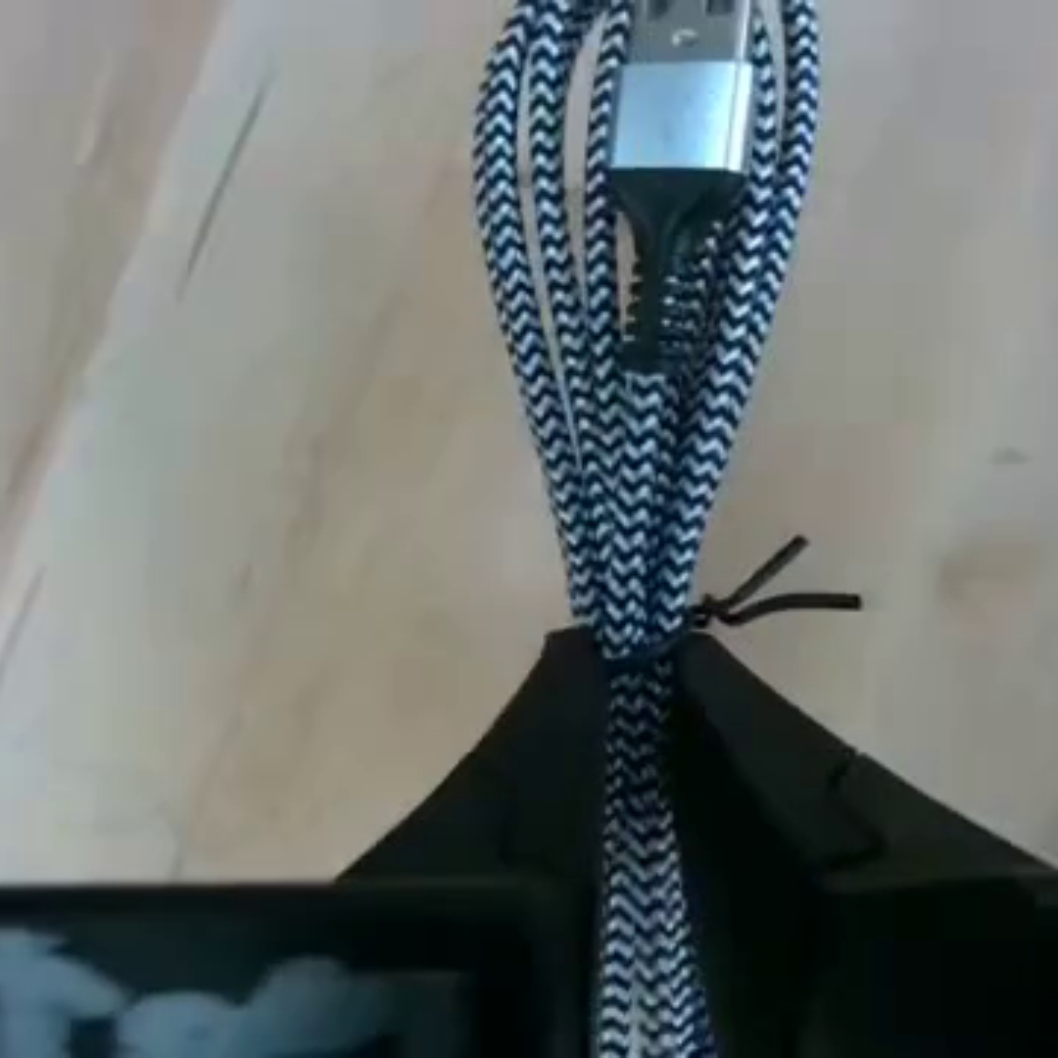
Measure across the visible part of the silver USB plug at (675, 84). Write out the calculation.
Physical size ≈ 1.4 cm
Opposite edges: (622, 83), (754, 87)
Size in the image = √((754 - 622)² + (87 - 83)²) = 132 px
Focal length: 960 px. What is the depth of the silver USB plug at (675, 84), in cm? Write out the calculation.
Distance = focal length · physical size / size in the image = 960 · 1.4 / 132 = 10.2 cm
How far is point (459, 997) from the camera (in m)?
0.033
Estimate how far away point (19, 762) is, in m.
0.156
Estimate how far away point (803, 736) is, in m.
0.078
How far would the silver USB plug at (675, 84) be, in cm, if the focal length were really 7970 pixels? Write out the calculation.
Distance = focal length · physical size / size in the image = 7970 · 1.4 / 132 = 84.5 cm
